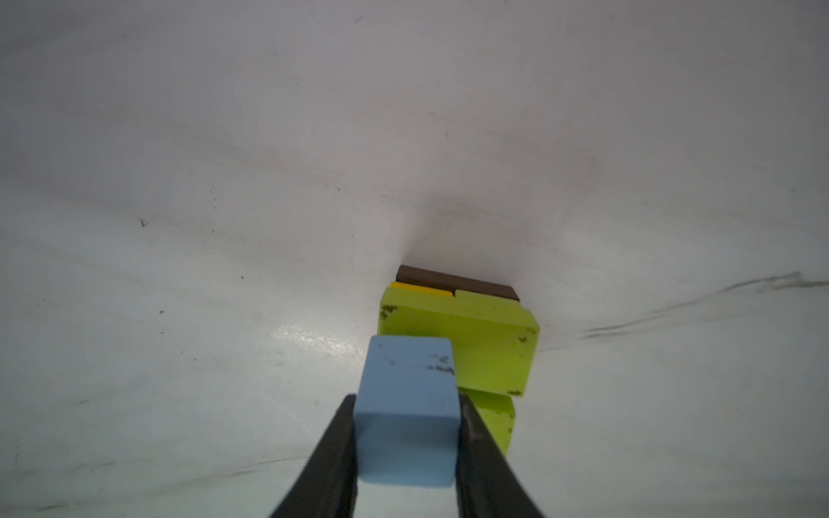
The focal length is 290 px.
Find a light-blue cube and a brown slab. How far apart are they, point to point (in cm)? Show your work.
Light-blue cube: pixel (407, 407), depth ≈ 7.9 cm
Brown slab: pixel (412, 276), depth ≈ 14.3 cm
Offset across the image ≈ 2.7 cm
Depth offset = 14.3 − 7.9 = 6.4 cm
Straight-line distance = √(offset across the image² + depth offset²) = √(2.7² + 6.4²) = 6.9 cm
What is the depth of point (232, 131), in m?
0.146
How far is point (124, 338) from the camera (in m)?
0.188
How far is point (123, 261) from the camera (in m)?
0.173
